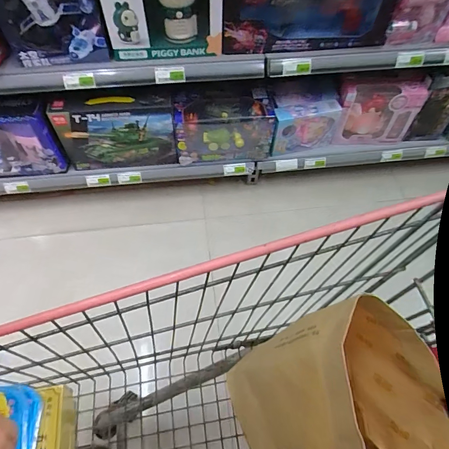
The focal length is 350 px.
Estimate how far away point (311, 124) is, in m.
1.202
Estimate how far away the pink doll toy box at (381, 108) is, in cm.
121.3
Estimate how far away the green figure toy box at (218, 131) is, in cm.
119.1
